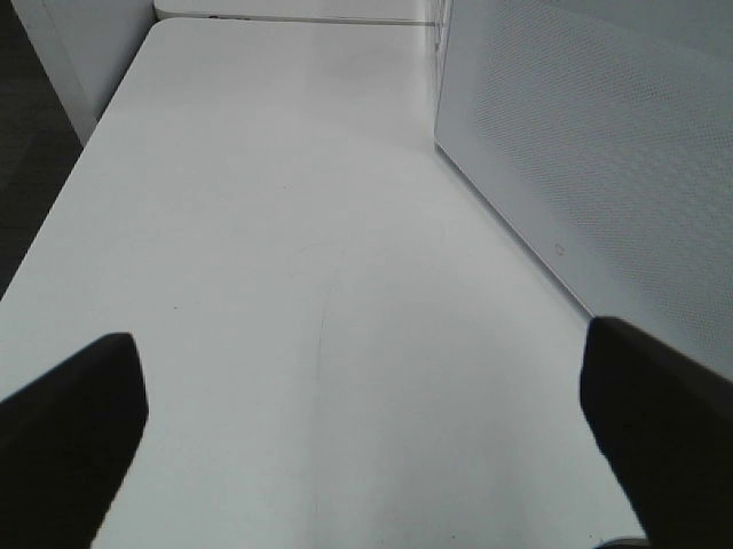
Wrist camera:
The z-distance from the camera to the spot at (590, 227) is 38.5 cm.
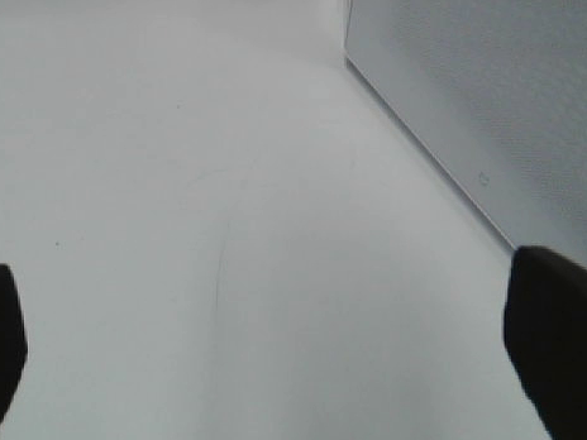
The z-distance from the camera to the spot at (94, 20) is 56.8 cm.
